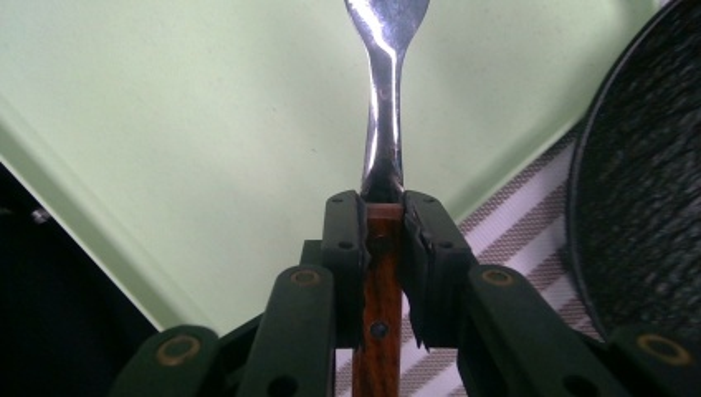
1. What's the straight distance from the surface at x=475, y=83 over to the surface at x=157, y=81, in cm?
15.4 cm
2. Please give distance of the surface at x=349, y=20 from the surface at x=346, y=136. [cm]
5.4 cm
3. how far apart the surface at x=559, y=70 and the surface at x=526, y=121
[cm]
2.6 cm
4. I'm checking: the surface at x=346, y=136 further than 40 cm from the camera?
Nope
